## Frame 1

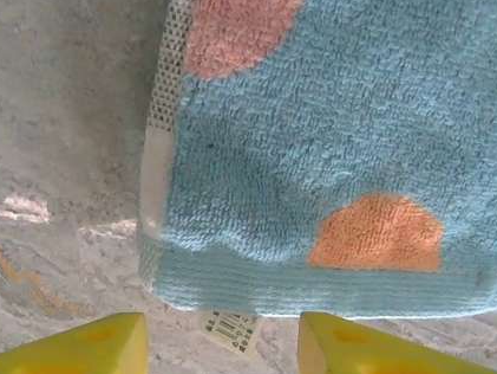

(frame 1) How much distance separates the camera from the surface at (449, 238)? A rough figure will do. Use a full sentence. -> From the lens, the surface at (449, 238) is about 131 mm away.
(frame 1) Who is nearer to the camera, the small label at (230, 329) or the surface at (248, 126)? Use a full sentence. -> Out of the small label at (230, 329) and the surface at (248, 126), closest to the camera is the surface at (248, 126).
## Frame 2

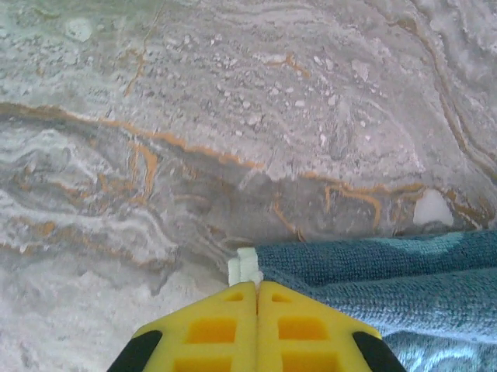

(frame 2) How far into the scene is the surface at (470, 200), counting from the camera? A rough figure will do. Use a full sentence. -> From where the picture was taken, the surface at (470, 200) is about 150 mm away.
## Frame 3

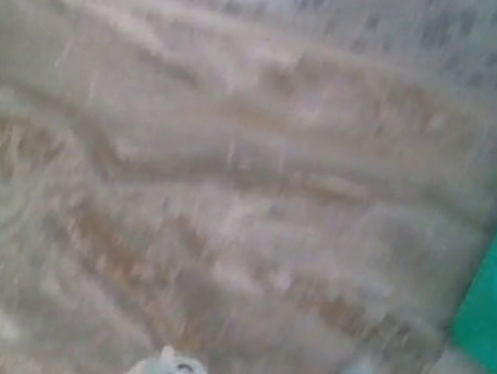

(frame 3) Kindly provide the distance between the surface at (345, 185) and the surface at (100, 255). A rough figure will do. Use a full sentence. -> As the crow flies, the surface at (345, 185) to the surface at (100, 255) is 195 mm.
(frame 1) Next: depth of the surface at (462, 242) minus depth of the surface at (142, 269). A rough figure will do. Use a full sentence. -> The depth of the surface at (462, 242) minus the depth of the surface at (142, 269) comes out to 20 mm.
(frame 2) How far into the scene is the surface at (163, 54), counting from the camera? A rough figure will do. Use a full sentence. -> The depth of the surface at (163, 54) is 131 mm.
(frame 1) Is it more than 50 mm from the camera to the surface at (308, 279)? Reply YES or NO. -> YES
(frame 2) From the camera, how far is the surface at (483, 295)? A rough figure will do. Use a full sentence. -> The surface at (483, 295) appears at a camera distance of 117 mm.
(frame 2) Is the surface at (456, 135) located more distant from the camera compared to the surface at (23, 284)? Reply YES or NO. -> YES
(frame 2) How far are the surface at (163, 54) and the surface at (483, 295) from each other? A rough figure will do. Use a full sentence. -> The actual distance between the surface at (163, 54) and the surface at (483, 295) is close to 163 mm.
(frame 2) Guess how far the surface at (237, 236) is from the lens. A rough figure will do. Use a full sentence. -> Measured from the camera, the surface at (237, 236) is 134 mm away.
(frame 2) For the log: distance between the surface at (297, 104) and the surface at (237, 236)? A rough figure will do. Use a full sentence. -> Taking depth into account, the surface at (297, 104) and the surface at (237, 236) are 66 mm apart.
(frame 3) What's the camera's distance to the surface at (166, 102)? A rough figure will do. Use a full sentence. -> The camera is separated from the surface at (166, 102) by 518 mm.
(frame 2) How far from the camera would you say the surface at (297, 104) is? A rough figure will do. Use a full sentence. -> The z-distance from the camera to the surface at (297, 104) is 139 mm.
